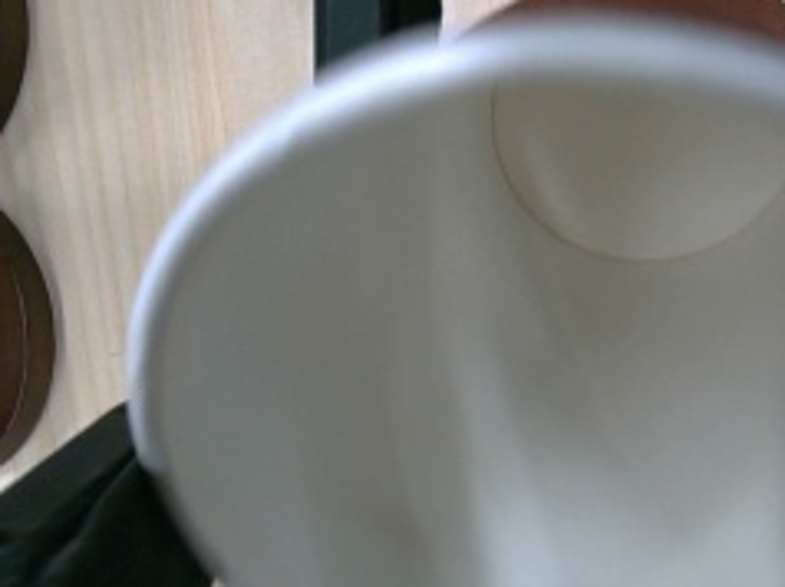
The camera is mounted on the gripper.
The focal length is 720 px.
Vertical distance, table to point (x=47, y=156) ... 0.0 inches
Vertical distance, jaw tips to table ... 3.2 inches
